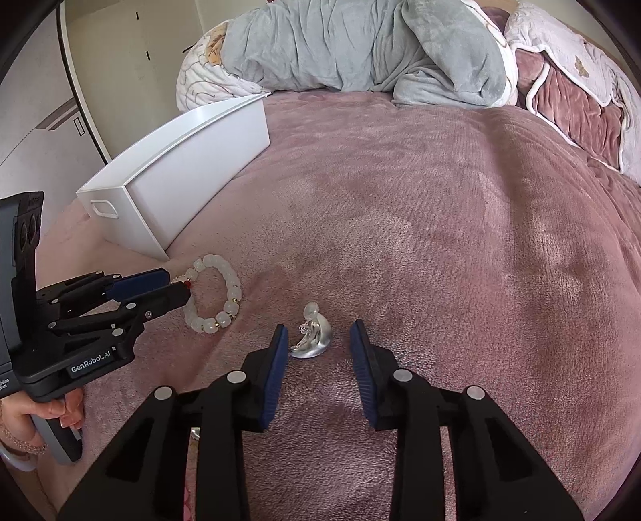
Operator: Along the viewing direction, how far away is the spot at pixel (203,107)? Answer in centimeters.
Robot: about 36.3 cm
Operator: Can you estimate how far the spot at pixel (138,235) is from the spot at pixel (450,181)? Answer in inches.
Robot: about 12.2 in
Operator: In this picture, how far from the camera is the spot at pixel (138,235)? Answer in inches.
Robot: about 8.2 in
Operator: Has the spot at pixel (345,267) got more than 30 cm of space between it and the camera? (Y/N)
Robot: N
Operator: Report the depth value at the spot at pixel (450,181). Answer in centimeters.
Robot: about 18.5 cm
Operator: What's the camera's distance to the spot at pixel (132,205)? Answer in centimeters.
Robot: about 16.8 cm
